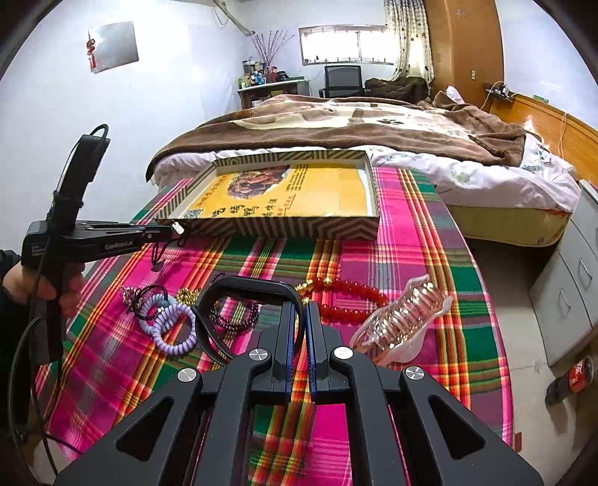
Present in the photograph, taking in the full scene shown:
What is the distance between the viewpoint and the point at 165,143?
1.414 m

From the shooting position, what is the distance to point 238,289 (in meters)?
0.132

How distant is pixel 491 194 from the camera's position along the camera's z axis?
50.7cm

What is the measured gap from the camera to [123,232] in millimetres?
151

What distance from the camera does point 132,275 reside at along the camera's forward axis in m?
0.270

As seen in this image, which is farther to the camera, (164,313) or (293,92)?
(293,92)

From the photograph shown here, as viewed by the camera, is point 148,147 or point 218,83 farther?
point 218,83

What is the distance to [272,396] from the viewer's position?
6.1cm

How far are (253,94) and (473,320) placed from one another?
294.5 cm

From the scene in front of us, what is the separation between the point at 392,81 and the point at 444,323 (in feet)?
8.891

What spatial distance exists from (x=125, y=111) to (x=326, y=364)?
5.735 feet

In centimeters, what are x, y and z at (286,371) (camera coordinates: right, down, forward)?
(-0.3, 4.0, 6.9)

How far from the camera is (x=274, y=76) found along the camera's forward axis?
218.6cm

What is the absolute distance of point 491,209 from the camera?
20.97 inches

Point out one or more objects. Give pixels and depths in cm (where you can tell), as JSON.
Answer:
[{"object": "black cord necklace", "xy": [157, 266]}, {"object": "black headband", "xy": [239, 289], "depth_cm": 13.2}]

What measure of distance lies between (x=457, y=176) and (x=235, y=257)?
651mm

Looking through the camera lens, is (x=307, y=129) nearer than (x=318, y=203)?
No

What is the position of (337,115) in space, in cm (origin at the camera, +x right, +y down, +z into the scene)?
(20.9, -70.1, 103.2)
